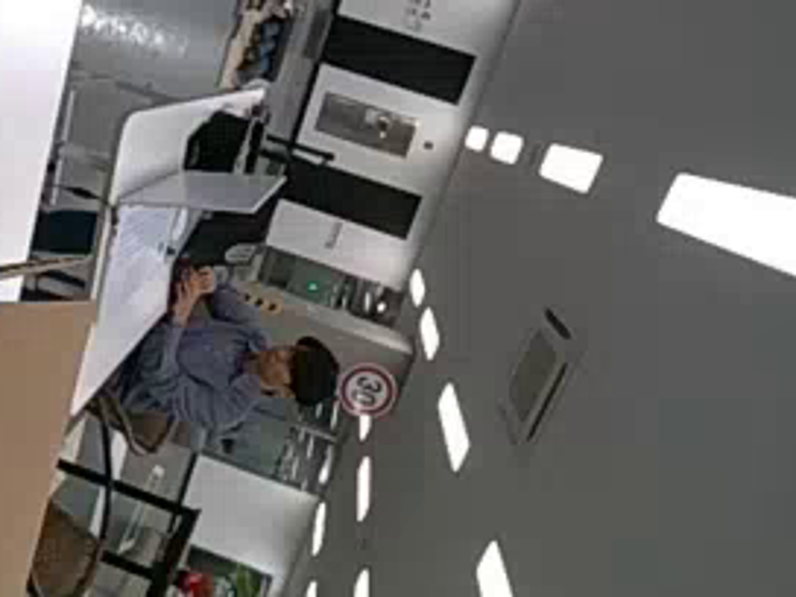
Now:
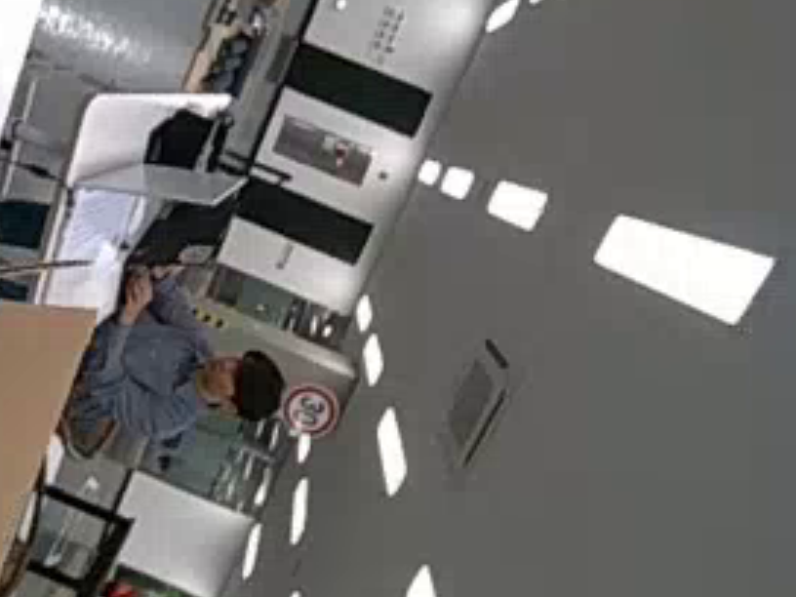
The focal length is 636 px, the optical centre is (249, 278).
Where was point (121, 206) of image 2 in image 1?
[164, 215]
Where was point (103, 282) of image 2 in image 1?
[154, 286]
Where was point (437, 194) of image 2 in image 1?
[486, 160]
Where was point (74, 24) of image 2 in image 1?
[108, 28]
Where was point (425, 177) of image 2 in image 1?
[473, 143]
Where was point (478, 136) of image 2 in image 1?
[526, 95]
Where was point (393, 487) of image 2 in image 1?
[457, 463]
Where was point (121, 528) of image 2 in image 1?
[188, 518]
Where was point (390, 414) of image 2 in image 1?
[450, 389]
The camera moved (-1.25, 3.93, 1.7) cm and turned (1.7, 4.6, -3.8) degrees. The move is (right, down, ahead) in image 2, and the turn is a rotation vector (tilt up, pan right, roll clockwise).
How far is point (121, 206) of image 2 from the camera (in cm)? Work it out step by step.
Match in image 1: (164, 215)
Lens distortion: small
Corrected for the turn = (164, 215) rotated by (-1.7, -4.6, 3.8) degrees = (115, 226)
Disparity in y = 226 - 206 = 20 px
Pixels from centre = 226 - 278 = -52 px
Depth = (focal length * move down - pixels from centre * move ahead) / disparity = (636 * 3.93 - (-52) * 1.7) / 20 = (2499.48 - (-88.4)) / 20 = 2587.88 / 20 = 129.4 cm
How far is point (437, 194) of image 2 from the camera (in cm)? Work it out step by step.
Match in image 1: (486, 160)
Lens distortion: small
Corrected for the turn = (486, 160) rotated by (-1.7, -4.6, 3.8) degrees = (435, 196)
Disparity in x = 435 - 437 = -2 px, too small to triangulate
Depth by eye ≈ 812.0 cm
